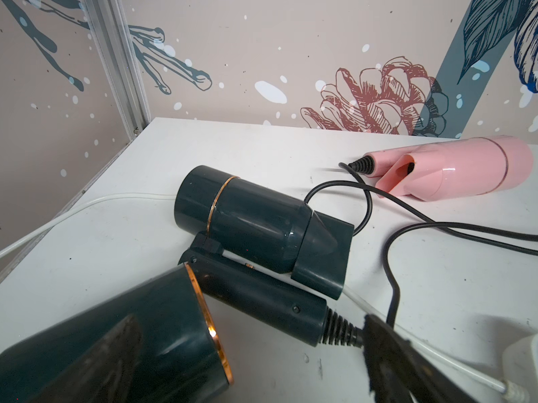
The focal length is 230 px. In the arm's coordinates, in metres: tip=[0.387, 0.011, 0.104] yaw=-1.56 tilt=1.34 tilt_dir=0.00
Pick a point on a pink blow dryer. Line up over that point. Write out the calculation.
Pink blow dryer: at (478, 165)
Spot straight below the gripper: (247, 386)
Offset right in the picture ~ 0.255 m
Offset up in the picture ~ 0.170 m
Picture right, in the arm's axes = (cos(yaw), sin(yaw)) = (cos(-1.56), sin(-1.56)) = (0.011, -1.000)
Picture up, in the arm's axes = (-sin(yaw), cos(yaw)) = (1.000, 0.011)
Move = offset right * picture right + offset up * picture up = 0.255 * (0.011, -1.000) + 0.170 * (1.000, 0.011) = (0.173, -0.253) m
Target = tip + move = (0.387, 0.011) + (0.173, -0.253) = (0.560, -0.242) m
Distance to move = sqrt(0.173**2 + (-0.253)**2) = 0.306 m
Lined up before moving (within 0.02 m)? 0.306 >= 0.02, so no
